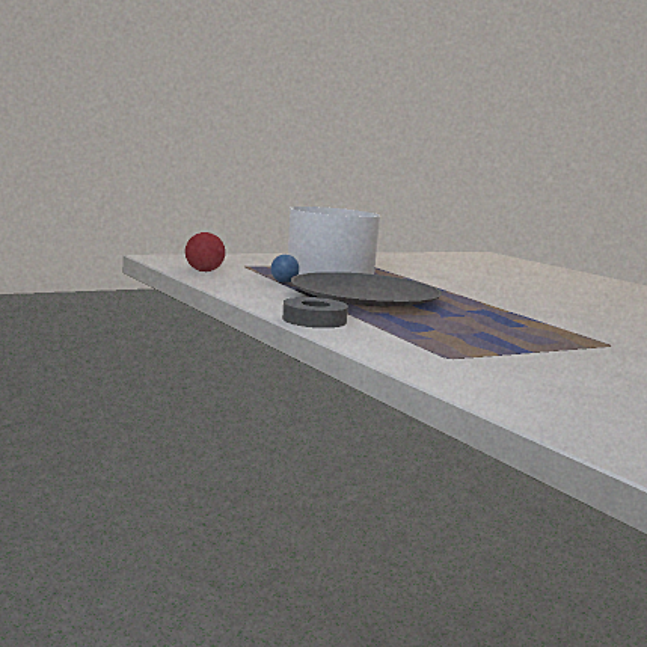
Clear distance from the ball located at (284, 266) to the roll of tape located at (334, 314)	6.6 inches
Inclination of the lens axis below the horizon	13 deg
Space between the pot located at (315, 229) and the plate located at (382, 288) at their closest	0.3 inches
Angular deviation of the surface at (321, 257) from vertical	1 deg
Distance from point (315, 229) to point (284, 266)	3.5 inches
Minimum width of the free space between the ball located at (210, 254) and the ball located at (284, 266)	3.0 inches
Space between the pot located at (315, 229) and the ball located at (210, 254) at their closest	3.9 inches
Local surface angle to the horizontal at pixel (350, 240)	89 deg
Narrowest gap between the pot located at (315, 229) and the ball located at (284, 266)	1.5 inches
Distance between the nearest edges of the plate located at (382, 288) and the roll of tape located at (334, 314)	1.4 inches
